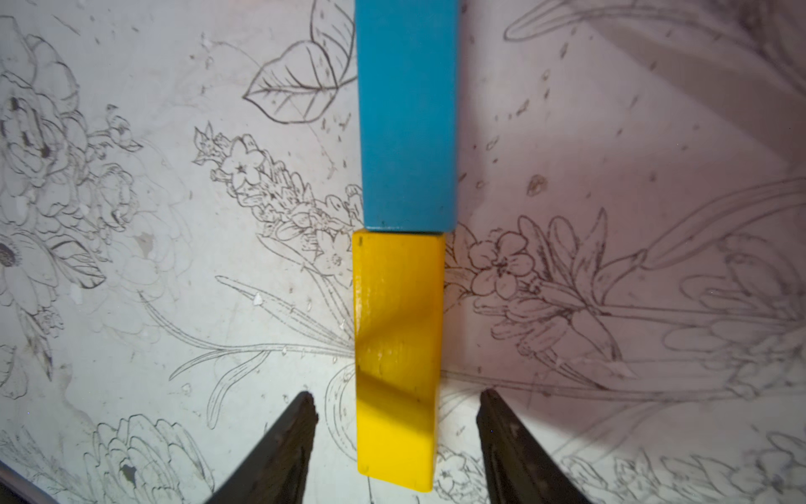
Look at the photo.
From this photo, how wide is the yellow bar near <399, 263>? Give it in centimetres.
It measures about 2.9 centimetres.
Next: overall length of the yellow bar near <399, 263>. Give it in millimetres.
Somewhere around 86 millimetres.
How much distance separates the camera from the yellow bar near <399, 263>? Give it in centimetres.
Approximately 9.0 centimetres.
